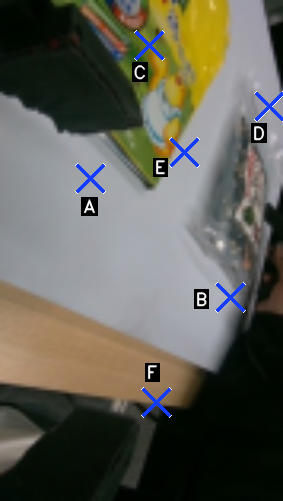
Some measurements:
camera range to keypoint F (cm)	33.2
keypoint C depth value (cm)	19.3
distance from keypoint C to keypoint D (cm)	35.5
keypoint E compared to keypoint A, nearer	keypoint A
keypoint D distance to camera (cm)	46.3
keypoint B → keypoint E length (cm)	22.7
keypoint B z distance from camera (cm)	41.0
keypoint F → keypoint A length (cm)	27.0
